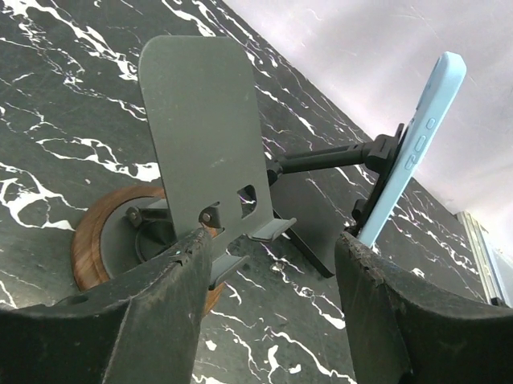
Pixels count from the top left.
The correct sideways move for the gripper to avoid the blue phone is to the left.
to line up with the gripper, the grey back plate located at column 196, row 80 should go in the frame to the right.
